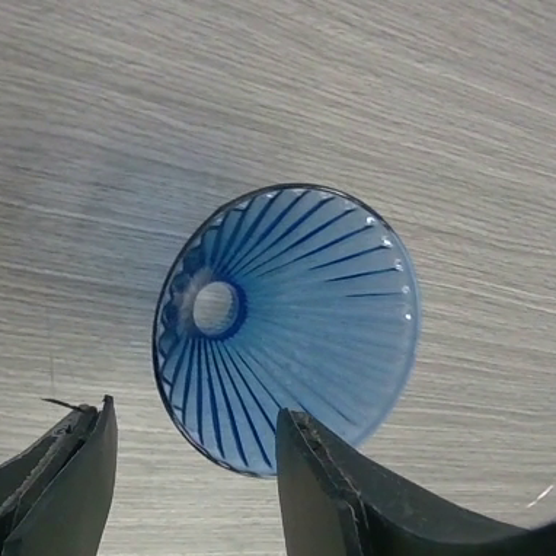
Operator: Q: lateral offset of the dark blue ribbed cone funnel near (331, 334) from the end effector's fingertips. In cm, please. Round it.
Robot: right 5
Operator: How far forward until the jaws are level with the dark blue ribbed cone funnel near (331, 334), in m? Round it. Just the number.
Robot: 0.06
